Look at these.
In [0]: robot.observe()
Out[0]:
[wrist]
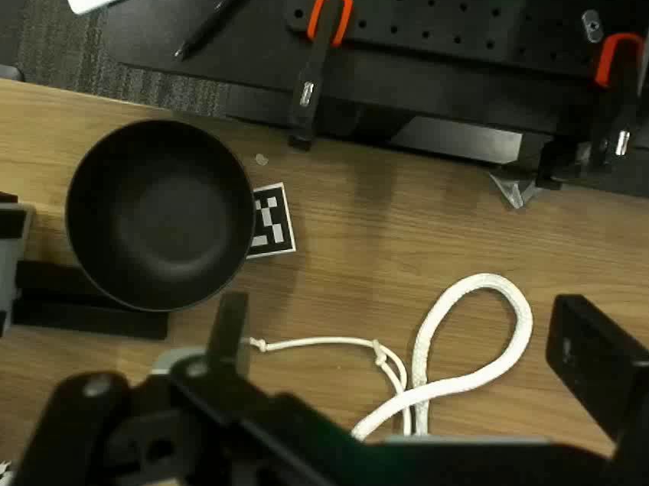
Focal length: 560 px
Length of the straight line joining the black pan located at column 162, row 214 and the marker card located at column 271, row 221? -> about 4.4 inches
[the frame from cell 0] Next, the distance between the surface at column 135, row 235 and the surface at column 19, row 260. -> about 4.7 inches
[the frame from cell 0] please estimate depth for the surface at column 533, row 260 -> about 22.3 inches
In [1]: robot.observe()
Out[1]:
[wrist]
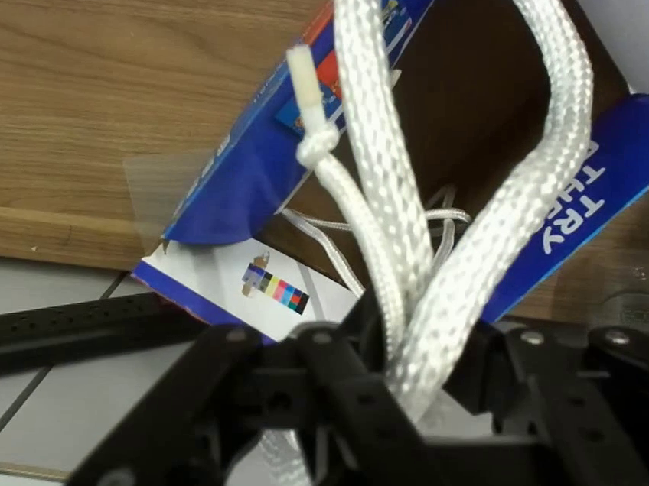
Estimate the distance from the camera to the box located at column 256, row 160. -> about 11.5 inches
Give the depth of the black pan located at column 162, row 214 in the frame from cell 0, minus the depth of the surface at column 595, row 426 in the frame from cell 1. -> 18.3 inches
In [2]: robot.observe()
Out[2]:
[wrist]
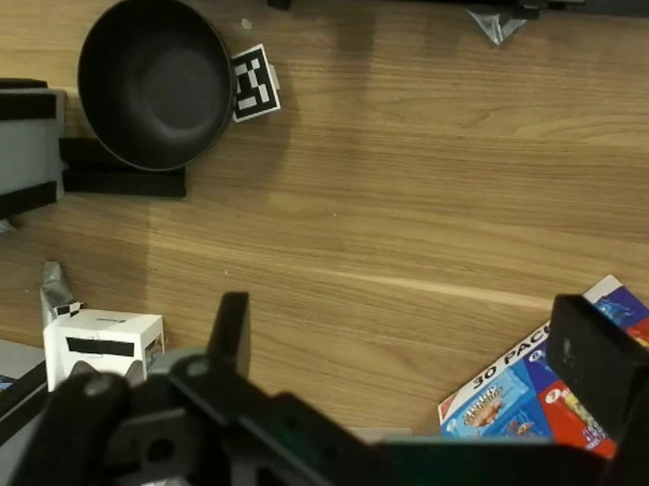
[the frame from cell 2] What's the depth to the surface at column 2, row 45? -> about 25.5 inches
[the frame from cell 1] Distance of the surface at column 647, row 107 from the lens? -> about 11.7 inches
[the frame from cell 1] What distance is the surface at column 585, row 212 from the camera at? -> about 11.2 inches
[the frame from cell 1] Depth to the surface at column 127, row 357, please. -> about 18.8 inches
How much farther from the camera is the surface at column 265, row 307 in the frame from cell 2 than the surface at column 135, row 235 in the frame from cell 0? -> 5.1 inches
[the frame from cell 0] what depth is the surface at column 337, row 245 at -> about 22.2 inches
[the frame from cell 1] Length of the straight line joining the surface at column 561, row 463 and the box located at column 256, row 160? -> about 9.1 inches
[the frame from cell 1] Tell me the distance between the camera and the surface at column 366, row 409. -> about 3.7 inches
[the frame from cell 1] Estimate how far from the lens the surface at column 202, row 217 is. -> about 11.8 inches
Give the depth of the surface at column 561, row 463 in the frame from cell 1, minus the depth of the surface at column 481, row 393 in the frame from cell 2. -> -21.3 inches
